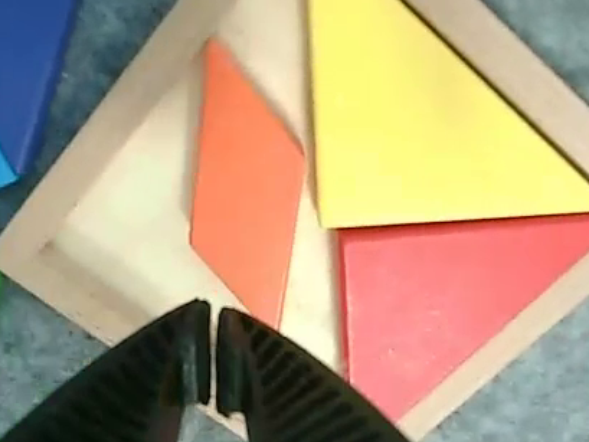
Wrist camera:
Along the viewing direction, how far away is point column 174, row 136?
[A] 9.4 cm
[B] 5.7 cm
[C] 15.5 cm
C
Point column 552, row 2 is further than point column 231, row 379 by how much?
[A] 1.1 cm
[B] 3.5 cm
[C] 0.6 cm
[D] 2.0 cm
B
Do you think point column 164, row 298 or point column 343, row 19 is closer to the camera?
[A] point column 164, row 298
[B] point column 343, row 19
B
How far is point column 560, row 238 from point column 157, row 88?
[A] 4.9 cm
[B] 10.1 cm
[C] 20.8 cm
B
